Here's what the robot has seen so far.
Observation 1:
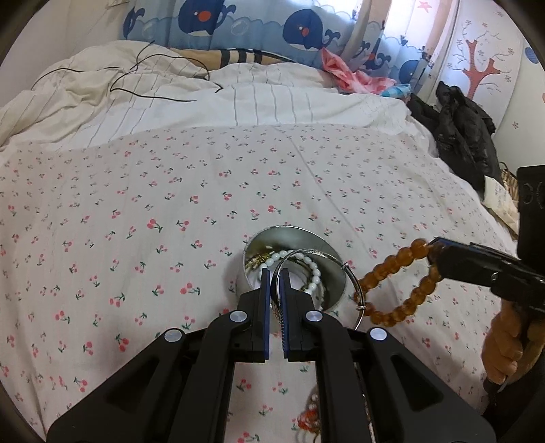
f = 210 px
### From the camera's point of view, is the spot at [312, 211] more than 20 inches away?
No

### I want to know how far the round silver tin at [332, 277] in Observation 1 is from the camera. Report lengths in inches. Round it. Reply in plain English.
I'd say 8 inches.

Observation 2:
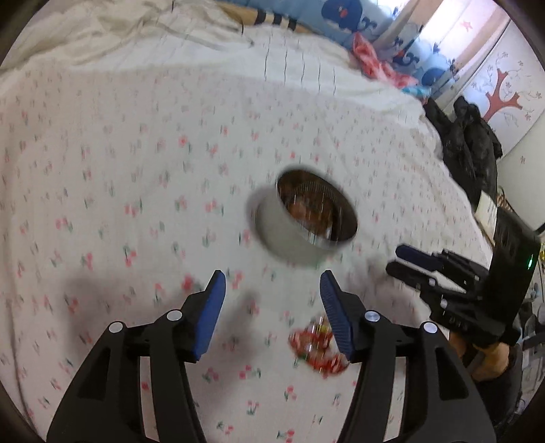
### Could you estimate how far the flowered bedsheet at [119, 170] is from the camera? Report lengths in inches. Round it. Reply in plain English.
I'd say 6 inches.

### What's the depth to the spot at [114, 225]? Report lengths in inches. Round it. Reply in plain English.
I'd estimate 6 inches.

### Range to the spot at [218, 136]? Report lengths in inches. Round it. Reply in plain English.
It's about 10 inches away.

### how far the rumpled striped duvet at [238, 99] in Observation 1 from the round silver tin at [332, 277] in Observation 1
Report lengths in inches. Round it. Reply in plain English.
19 inches

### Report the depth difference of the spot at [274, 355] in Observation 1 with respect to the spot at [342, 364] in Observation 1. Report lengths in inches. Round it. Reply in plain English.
Roughly 4 inches farther from the camera.

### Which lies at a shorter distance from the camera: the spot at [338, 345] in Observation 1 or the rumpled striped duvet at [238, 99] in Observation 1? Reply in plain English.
Looks like the spot at [338, 345] in Observation 1.

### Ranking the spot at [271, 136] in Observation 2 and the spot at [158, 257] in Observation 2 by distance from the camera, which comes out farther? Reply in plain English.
The more distant is the spot at [271, 136] in Observation 2.

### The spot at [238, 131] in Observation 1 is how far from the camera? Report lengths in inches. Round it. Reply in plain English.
16 inches.

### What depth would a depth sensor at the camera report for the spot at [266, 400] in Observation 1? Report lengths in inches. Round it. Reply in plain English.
The camera is 5 inches from the spot at [266, 400] in Observation 1.

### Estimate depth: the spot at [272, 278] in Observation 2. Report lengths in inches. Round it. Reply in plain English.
7 inches.

